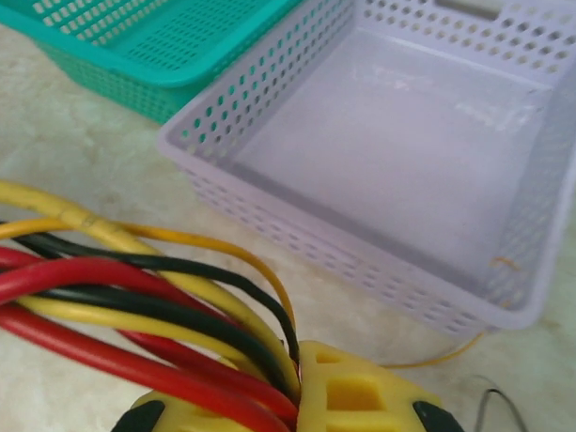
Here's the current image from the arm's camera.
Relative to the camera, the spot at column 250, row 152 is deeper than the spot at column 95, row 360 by 30.2 centimeters.
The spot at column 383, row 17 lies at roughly 43.0 centimeters from the camera.
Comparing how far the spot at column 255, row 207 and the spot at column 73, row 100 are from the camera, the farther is the spot at column 73, row 100.
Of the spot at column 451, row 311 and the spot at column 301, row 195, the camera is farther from the spot at column 301, row 195.
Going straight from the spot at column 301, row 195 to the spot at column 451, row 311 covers 15.6 centimeters.
